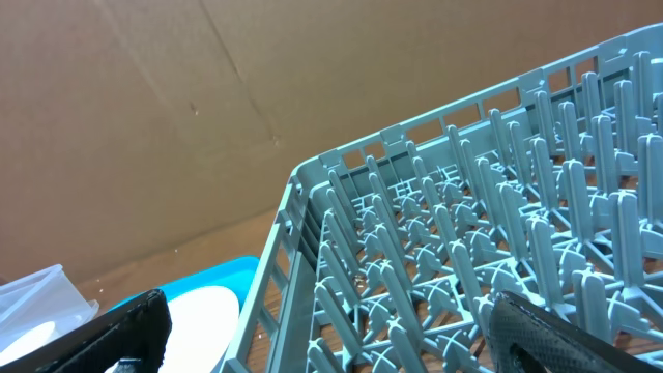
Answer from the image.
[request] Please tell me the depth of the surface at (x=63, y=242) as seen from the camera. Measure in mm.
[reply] roughly 721 mm
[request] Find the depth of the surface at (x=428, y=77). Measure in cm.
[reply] roughly 54.8 cm
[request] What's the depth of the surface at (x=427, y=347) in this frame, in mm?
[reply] roughly 267 mm
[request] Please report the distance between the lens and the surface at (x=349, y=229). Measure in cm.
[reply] roughly 41.5 cm
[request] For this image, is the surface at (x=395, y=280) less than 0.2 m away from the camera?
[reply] no
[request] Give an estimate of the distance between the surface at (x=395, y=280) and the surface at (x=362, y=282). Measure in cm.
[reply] roughly 13.4 cm
